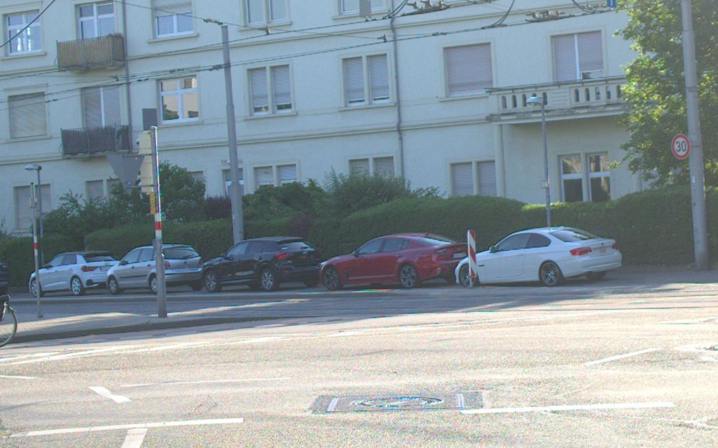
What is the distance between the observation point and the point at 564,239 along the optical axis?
44.7 m

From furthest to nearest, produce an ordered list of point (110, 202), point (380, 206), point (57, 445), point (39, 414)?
point (110, 202) → point (380, 206) → point (39, 414) → point (57, 445)

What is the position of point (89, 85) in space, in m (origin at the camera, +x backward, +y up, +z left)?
(-79.67, 5.83, 11.41)

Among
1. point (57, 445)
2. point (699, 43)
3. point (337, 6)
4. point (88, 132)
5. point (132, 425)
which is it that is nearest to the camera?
point (57, 445)

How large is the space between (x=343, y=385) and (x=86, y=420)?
2.70 meters

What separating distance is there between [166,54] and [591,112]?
65.4 ft

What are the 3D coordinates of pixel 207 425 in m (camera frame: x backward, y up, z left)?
(-13.12, -1.40, 1.06)

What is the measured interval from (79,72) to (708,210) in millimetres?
40624

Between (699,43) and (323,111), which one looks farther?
(323,111)

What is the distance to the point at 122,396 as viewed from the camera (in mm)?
15722

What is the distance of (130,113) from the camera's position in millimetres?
78880

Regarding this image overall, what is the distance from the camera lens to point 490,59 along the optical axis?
70428mm

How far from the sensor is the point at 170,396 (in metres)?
15.4

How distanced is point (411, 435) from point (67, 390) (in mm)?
4913

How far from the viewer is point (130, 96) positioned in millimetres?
78855

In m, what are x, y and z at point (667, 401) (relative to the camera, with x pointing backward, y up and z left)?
(-13.78, -1.29, -2.27)

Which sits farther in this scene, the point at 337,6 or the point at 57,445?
the point at 337,6

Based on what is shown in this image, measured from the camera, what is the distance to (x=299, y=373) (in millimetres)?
17203

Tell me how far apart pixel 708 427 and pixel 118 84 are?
6830 cm

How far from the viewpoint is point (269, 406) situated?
14.3m

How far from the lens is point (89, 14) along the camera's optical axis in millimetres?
79626

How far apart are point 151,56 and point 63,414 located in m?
64.3

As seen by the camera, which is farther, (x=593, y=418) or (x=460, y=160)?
(x=460, y=160)
